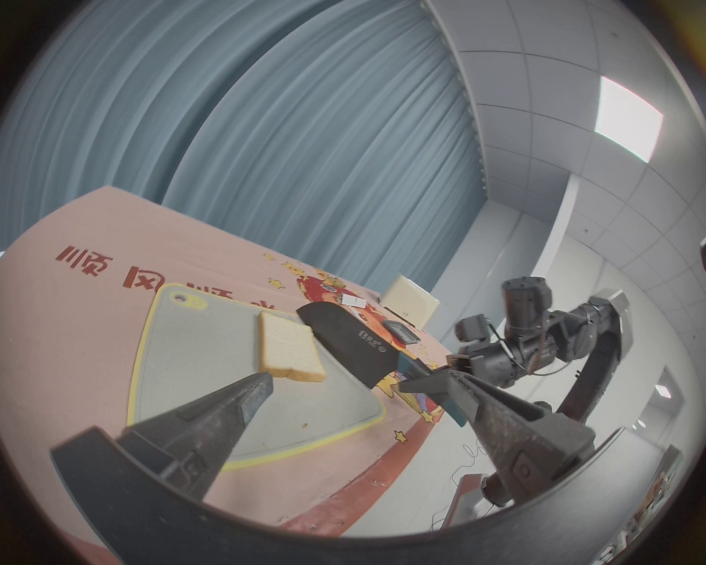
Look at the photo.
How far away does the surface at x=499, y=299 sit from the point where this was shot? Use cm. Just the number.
228.2
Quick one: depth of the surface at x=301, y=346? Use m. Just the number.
0.225
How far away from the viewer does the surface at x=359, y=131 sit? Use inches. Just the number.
39.4
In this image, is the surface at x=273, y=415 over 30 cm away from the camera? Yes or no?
no
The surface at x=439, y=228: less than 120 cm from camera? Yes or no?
no
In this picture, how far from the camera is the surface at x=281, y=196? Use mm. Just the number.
963
